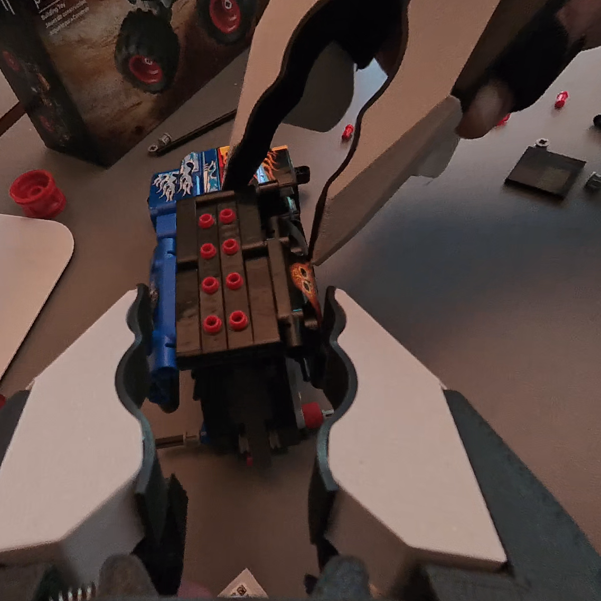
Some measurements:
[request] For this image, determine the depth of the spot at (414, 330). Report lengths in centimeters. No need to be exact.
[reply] About 23 cm.
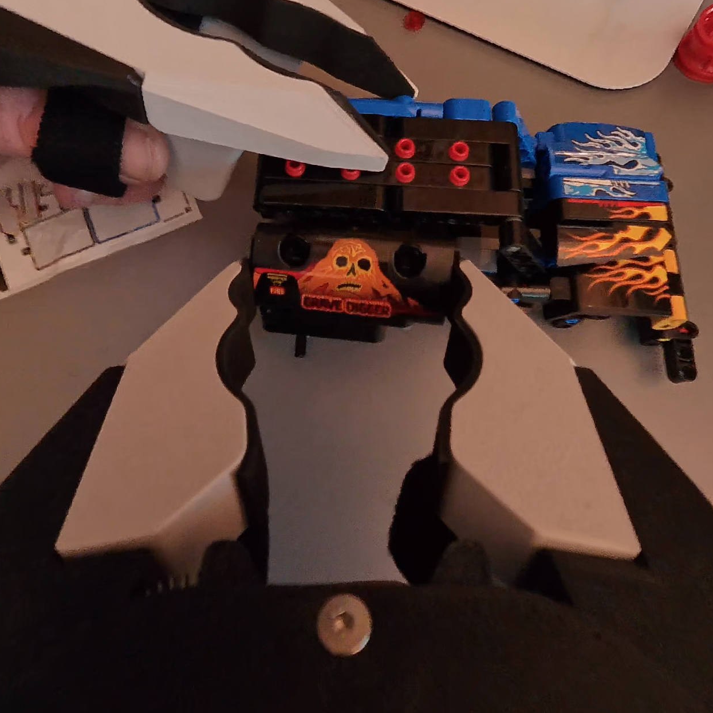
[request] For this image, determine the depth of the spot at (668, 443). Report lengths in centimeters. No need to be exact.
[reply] About 20 cm.
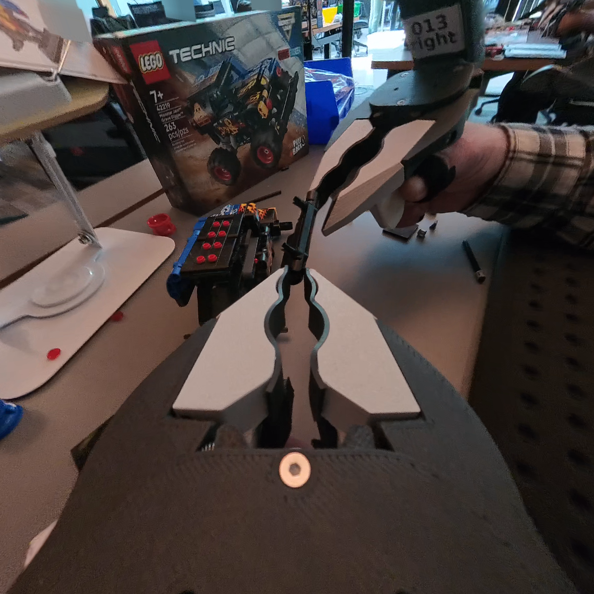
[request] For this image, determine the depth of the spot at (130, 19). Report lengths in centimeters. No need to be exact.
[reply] About 257 cm.
